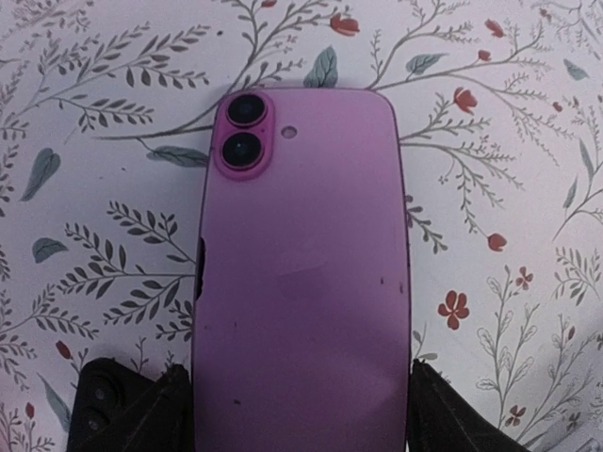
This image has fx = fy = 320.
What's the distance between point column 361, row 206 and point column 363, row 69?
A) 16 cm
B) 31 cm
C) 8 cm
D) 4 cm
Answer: C
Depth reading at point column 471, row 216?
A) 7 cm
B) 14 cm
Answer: B
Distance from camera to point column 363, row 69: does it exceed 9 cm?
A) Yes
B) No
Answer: A
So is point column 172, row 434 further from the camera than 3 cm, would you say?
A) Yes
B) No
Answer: A
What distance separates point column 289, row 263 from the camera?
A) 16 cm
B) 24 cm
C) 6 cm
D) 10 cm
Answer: D
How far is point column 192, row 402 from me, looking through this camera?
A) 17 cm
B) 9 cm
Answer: B
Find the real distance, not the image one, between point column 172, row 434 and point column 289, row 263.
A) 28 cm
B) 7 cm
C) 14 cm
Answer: B
